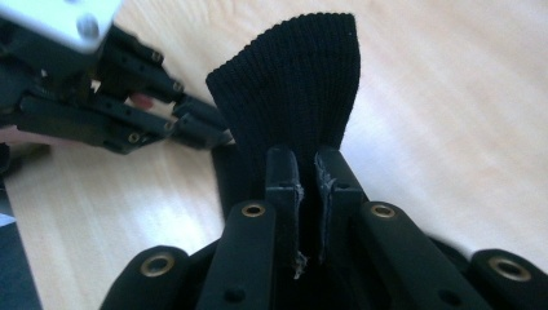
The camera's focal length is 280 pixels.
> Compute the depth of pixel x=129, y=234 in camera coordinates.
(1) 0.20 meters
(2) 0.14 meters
1
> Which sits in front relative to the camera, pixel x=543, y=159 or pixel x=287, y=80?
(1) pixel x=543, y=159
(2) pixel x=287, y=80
2
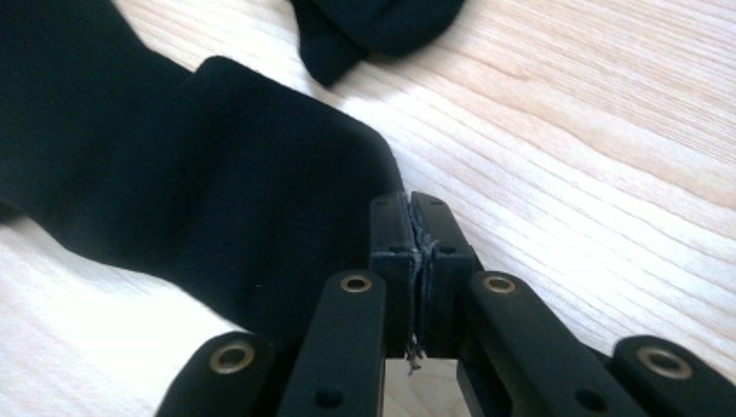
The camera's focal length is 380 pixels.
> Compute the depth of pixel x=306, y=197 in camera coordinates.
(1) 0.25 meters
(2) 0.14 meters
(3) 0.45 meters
2
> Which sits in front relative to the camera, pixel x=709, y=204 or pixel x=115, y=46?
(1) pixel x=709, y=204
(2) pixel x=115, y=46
1
